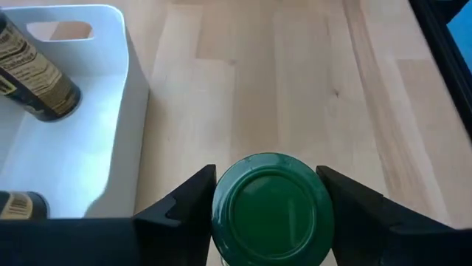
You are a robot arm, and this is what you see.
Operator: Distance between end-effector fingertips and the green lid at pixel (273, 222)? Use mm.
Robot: 31
